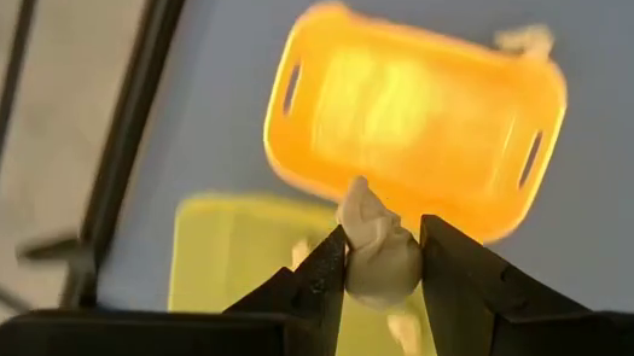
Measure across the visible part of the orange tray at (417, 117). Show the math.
Physical size ≈ 15.9 cm
Edge pixels: (273, 89), (551, 157)
Size in pixels = √((551 - 273)² + (157 - 89)²) = 286 px
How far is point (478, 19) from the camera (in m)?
0.257
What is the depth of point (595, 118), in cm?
24.4
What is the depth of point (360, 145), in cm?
28.0
